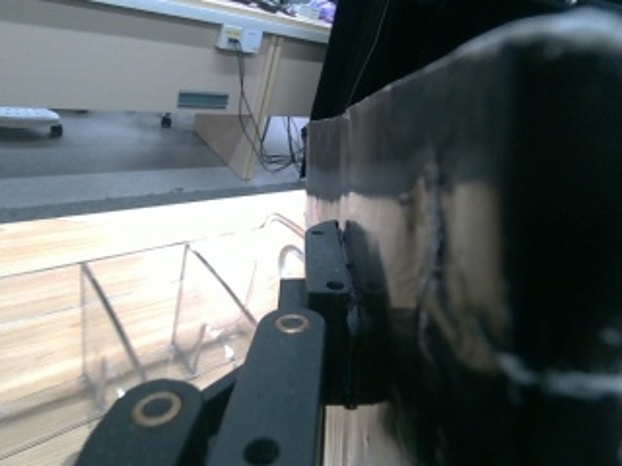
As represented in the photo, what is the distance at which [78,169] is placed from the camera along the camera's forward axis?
1670mm

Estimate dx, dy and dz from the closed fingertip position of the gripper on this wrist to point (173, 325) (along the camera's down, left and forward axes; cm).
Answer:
(8.1, 14.0, 28.9)

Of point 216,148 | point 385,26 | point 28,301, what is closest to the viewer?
point 28,301

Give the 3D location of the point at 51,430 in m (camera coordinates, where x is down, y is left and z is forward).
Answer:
(0.148, 0.194, 0.311)

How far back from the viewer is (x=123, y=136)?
2.004 m

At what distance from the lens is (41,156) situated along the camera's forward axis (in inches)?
65.81

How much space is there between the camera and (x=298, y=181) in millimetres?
2128

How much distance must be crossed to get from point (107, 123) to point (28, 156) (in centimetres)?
50.1

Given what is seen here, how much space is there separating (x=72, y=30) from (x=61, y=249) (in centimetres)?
113.1

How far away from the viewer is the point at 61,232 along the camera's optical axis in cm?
48.9

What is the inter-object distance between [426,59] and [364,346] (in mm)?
1728

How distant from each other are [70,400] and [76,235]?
0.225 metres

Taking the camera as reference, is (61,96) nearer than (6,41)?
No

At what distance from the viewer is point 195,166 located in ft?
6.468

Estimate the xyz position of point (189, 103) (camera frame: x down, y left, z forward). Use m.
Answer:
(-0.506, 0.476, 1.642)

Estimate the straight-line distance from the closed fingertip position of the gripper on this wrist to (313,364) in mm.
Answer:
50

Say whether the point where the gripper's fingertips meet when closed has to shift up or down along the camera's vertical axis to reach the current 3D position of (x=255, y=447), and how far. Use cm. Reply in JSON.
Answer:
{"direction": "down", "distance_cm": 1.9}

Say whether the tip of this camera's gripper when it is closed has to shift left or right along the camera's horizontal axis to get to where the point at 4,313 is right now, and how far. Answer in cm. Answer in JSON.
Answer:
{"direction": "left", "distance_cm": 20.8}

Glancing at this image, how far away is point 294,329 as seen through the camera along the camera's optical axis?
0.075 m

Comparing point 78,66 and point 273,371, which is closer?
point 273,371

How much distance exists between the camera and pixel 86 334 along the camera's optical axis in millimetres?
317

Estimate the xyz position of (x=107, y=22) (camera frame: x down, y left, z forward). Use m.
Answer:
(-0.668, 0.644, 1.318)

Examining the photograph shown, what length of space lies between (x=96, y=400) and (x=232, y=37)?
4.945ft

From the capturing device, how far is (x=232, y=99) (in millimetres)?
1735

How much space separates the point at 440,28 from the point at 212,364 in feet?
5.074

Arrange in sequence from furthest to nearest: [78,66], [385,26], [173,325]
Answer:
[385,26], [78,66], [173,325]

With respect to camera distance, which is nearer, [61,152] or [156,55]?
[156,55]
